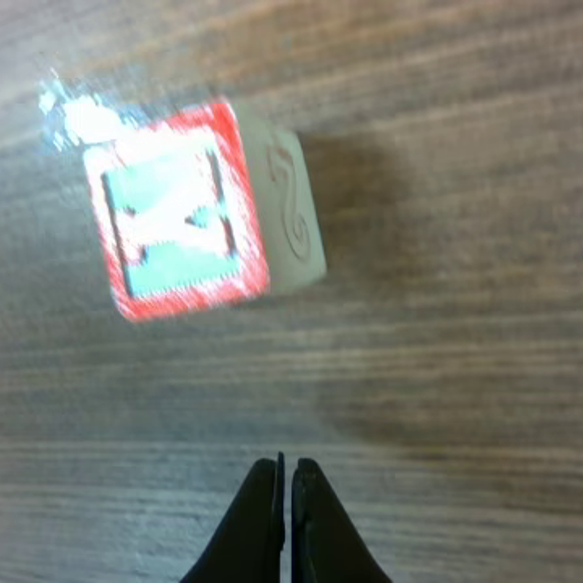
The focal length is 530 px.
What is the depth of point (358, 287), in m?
0.105
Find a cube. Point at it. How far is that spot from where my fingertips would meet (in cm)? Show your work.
Where the fingertips would meet: at (285, 483), depth ≈ 9.5 cm
Cube: at (200, 180), depth ≈ 7.7 cm
Forward = object depth - fingertip depth = 7.7 - 9.5 = -1.8 cm
Right of the fingertips ≈ -1.2 cm
Down from the fingertips ≈ -5.1 cm
Straight-line distance = √(forward² + right² + down²) = √((-1.8)² + (-1.2)² + (-5.1)²) = 5.5 cm
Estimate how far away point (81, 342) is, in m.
0.133
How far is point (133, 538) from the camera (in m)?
0.133
